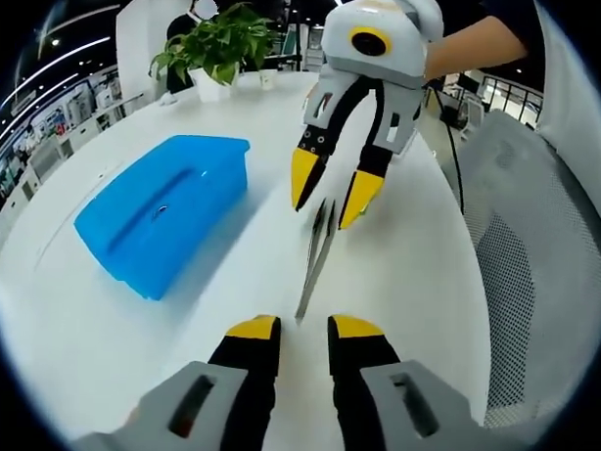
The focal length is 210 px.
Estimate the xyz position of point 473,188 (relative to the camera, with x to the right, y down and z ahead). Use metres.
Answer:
(0.265, -0.057, 0.231)

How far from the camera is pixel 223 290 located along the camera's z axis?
5.39 inches

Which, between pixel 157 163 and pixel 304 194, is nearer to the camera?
pixel 304 194

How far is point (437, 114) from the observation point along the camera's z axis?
3474 mm

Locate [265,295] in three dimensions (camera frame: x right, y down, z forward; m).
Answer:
(-0.024, 0.049, 0.136)

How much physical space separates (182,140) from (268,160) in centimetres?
11.6

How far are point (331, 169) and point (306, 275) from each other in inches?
5.96

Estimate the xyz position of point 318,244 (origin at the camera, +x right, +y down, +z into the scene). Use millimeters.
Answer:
(15, 15, 170)

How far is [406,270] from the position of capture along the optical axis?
0.15 metres

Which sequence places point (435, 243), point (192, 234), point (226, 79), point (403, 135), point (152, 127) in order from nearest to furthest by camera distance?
1. point (403, 135)
2. point (192, 234)
3. point (435, 243)
4. point (152, 127)
5. point (226, 79)

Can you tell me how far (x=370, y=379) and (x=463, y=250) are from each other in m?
0.19

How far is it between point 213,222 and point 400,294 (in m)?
0.17

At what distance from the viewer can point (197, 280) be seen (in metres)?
0.14

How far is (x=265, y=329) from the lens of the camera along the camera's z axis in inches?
3.56

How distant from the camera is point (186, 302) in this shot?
0.13m

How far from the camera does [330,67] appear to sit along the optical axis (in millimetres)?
129

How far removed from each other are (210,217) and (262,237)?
0.05 m

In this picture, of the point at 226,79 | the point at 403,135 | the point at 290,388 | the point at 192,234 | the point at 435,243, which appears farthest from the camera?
the point at 226,79

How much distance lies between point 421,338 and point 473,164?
11.30 inches

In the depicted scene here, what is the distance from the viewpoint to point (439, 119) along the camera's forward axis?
3.49m

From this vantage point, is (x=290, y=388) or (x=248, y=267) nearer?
(x=290, y=388)

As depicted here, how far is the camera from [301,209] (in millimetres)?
197

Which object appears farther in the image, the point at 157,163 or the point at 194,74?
the point at 194,74
